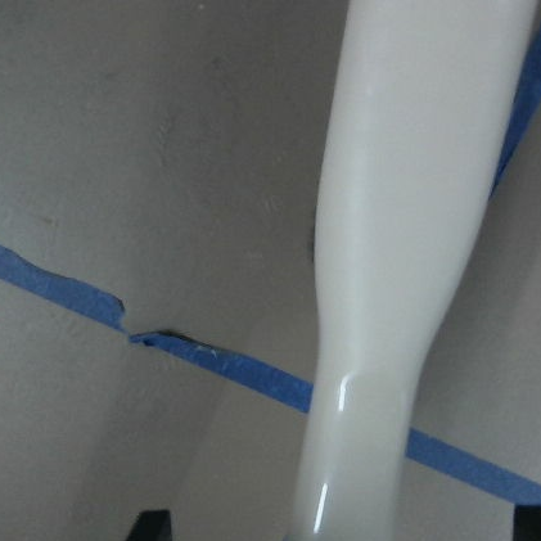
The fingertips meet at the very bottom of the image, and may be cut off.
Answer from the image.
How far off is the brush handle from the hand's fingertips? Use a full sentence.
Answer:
Right now, the brush handle is 11.5 cm from the gripper tips.
